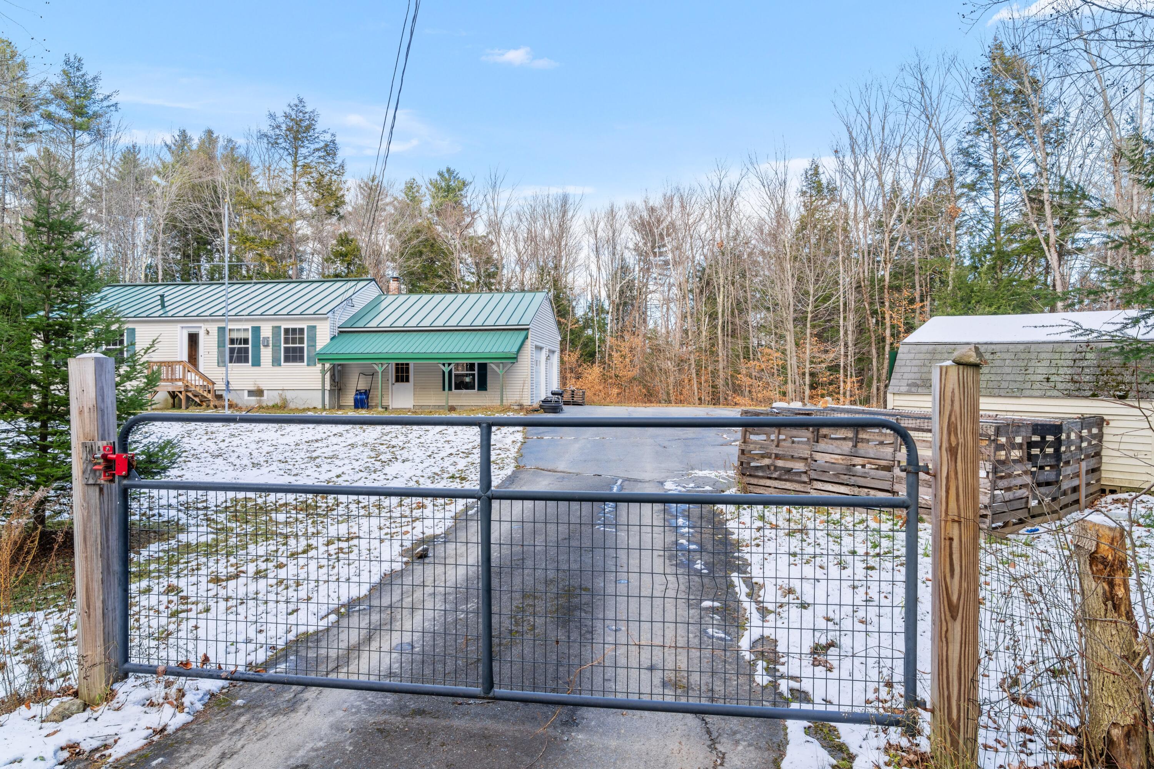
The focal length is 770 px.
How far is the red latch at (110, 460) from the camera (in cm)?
366.0
